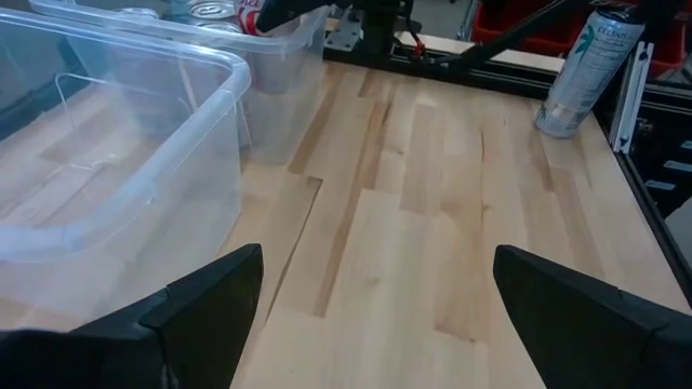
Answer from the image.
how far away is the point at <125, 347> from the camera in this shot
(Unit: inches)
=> Approx. 2.0 inches
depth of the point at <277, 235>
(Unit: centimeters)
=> Approx. 33.4 centimeters
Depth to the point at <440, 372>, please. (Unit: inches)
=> Approx. 10.2 inches
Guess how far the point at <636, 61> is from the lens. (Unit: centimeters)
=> Approx. 47.4 centimeters
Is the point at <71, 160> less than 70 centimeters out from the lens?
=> Yes
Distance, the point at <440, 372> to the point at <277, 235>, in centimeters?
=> Approx. 18.2 centimeters
